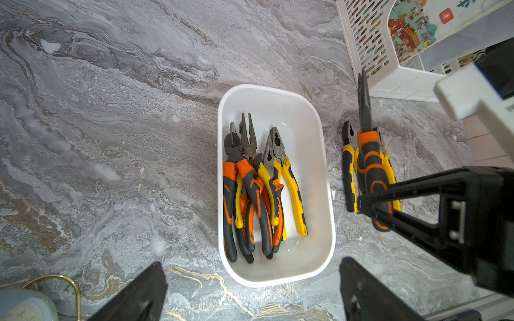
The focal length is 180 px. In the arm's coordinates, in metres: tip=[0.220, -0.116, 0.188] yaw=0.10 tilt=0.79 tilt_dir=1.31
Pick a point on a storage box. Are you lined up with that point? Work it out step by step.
Storage box: at (273, 91)
Going straight down, the gripper lands at: (218, 239)
Gap right in the picture ~ 0.073 m
Gap up in the picture ~ 0.190 m
Picture right, in the arm's axes = (cos(yaw), sin(yaw)) = (cos(0.10), sin(0.10)) = (0.995, 0.100)
Picture up, in the arm's axes = (-sin(yaw), cos(yaw)) = (-0.100, 0.995)
Move = gap right * picture right + gap up * picture up = 0.073 * (0.995, 0.100) + 0.190 * (-0.100, 0.995) = (0.054, 0.196) m
New position = tip + move = (0.220, -0.116) + (0.054, 0.196) = (0.274, 0.080) m
Distance to move = sqrt(0.054**2 + 0.196**2) = 0.203 m
Lined up (within 0.02 m)? 0.203 >= 0.02, so no
